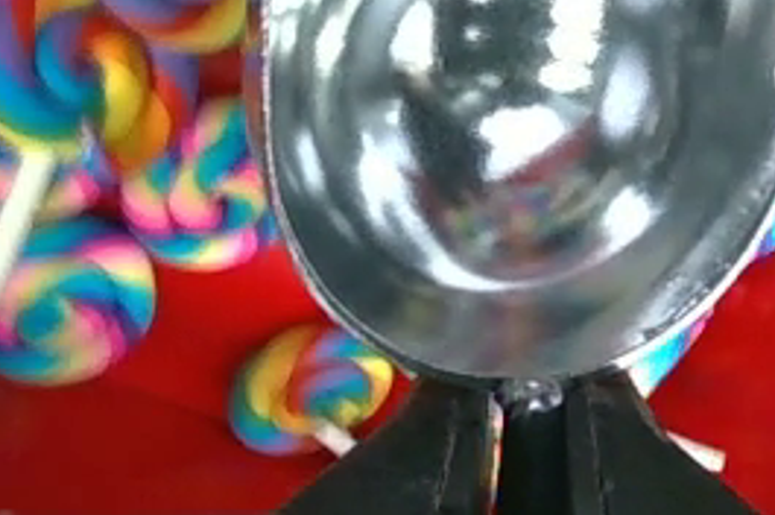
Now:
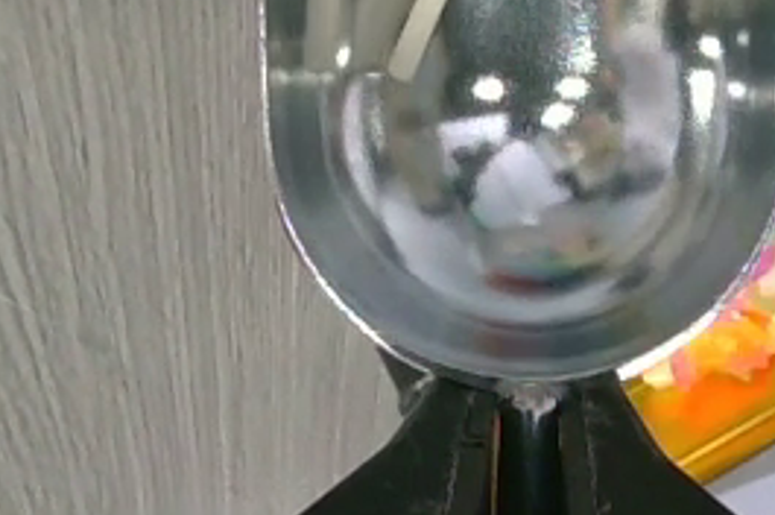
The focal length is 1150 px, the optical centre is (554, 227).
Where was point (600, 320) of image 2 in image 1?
moved
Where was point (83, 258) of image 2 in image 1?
out of view
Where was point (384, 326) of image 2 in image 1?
moved
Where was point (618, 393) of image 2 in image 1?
on the gripper
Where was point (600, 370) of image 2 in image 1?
on the gripper
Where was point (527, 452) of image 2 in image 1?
on the gripper
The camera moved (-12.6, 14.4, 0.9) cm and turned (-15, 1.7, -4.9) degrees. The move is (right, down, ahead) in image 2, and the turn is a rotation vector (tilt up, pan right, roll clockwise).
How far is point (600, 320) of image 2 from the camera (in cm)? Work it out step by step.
In image 1: it moved, so can't triangulate
Depth by eye ≈ 11.9 cm
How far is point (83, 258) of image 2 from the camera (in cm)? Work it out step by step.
In image 1: out of view, so can't triangulate
Depth by eye ≈ 27.6 cm
